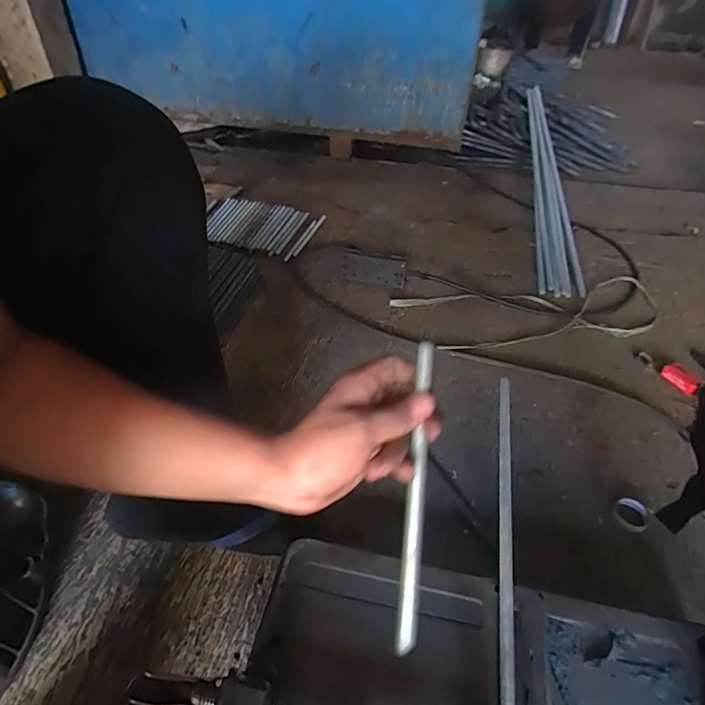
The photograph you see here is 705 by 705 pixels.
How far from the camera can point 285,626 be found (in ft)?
1.455

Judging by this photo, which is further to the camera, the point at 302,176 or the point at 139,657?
the point at 302,176

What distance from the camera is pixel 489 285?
980mm

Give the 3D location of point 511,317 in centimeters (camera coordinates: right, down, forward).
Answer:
(29.7, -6.5, 85.4)

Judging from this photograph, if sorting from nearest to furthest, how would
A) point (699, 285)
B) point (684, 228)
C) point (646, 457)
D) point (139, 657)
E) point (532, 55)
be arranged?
point (139, 657), point (646, 457), point (699, 285), point (684, 228), point (532, 55)

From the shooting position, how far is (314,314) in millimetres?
895

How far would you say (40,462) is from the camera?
28.1 centimetres

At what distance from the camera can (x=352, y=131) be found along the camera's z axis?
1.395m

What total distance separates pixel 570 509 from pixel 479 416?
0.564 feet

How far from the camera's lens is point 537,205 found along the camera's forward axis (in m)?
1.194

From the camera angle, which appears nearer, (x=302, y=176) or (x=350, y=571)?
(x=350, y=571)

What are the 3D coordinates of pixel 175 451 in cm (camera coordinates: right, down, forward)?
(-11.1, 6.2, 28.7)

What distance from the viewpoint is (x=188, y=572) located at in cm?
53.9

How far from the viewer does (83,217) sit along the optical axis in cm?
36.4

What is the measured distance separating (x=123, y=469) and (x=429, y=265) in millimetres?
887

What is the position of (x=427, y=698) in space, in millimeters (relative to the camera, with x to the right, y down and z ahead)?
(65, 302, 399)

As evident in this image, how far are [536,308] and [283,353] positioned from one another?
487mm

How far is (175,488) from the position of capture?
298mm

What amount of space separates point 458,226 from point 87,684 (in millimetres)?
1055

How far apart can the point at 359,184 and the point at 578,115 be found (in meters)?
0.681

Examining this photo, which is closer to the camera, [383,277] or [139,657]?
[139,657]

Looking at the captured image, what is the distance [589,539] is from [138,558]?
55.1 cm

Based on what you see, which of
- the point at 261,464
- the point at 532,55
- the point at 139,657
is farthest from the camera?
the point at 532,55
